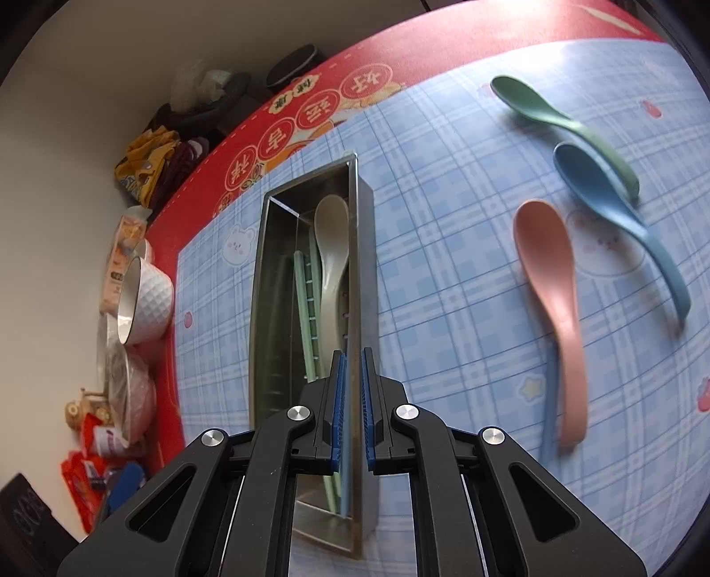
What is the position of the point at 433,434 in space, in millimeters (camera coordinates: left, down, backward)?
(-23, 39, -67)

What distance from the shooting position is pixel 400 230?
0.20m

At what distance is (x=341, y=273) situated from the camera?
0.20 metres

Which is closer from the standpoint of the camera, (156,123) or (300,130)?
(300,130)

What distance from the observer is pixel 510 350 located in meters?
0.14

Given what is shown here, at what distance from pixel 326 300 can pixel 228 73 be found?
0.94 m

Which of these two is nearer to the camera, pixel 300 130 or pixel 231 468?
pixel 231 468

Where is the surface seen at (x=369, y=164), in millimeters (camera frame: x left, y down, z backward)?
(-18, -119, -228)

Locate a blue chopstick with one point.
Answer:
(344, 495)

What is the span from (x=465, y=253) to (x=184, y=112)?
3.362 ft

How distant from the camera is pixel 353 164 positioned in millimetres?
183

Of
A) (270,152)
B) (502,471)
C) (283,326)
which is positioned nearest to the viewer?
(502,471)

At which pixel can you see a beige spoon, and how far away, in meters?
(331, 249), 0.211 meters

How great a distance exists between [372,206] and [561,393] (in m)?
0.19

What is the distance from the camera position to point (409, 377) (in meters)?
0.17

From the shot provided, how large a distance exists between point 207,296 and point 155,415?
0.27 metres

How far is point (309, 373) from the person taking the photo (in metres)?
0.21

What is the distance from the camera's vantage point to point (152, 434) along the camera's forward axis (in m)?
0.37

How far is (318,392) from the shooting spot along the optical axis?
0.09m

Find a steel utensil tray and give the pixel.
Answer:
(366,249)
